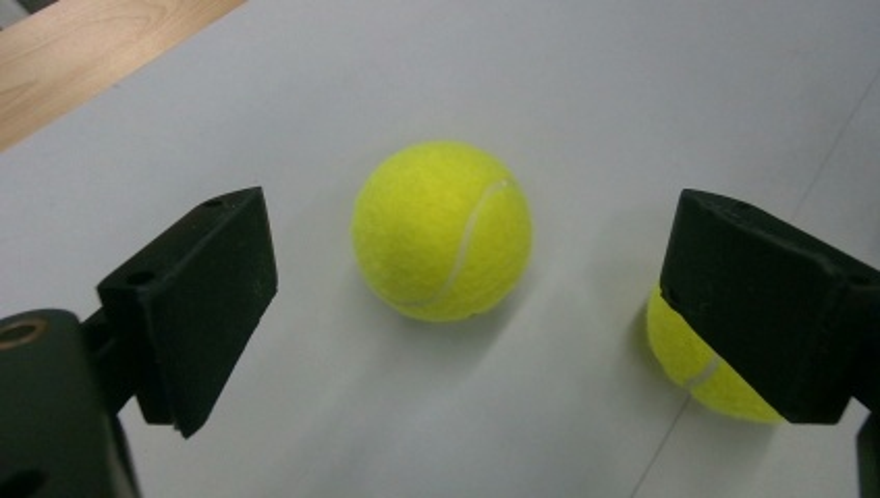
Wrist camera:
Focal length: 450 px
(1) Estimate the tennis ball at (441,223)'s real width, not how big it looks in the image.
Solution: roughly 0.061 m
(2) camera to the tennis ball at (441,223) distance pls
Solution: roughly 0.138 m
